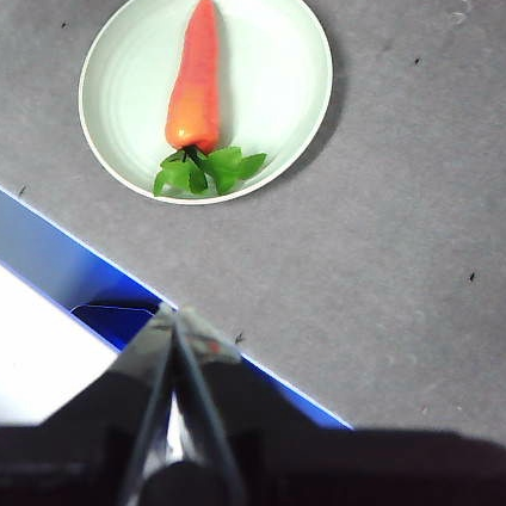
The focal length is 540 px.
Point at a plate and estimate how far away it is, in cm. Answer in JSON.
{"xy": [276, 65], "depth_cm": 42.8}
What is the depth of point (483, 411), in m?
0.339
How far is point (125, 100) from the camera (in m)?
0.448
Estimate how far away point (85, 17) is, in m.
0.487
